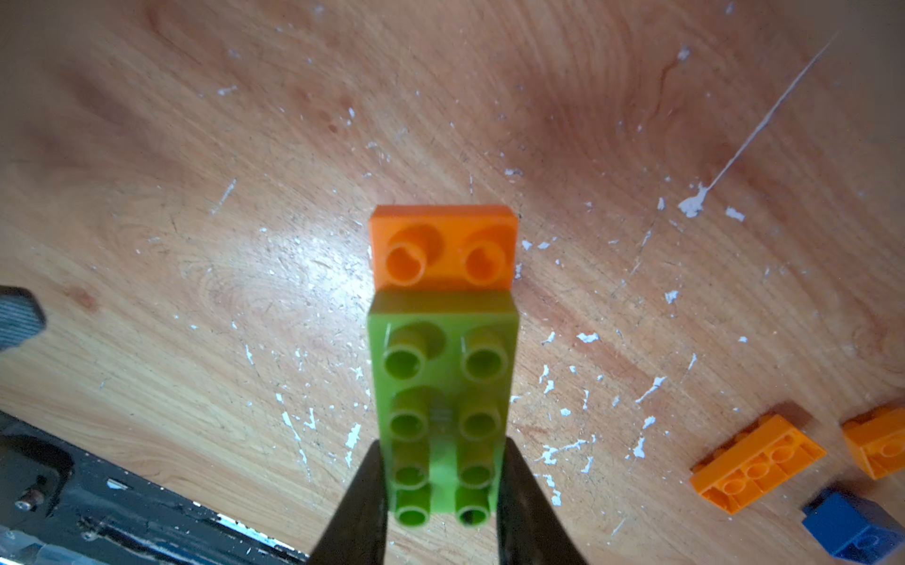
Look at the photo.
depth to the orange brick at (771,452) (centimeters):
18.3
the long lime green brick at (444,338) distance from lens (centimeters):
6.9
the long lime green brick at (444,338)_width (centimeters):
3.2
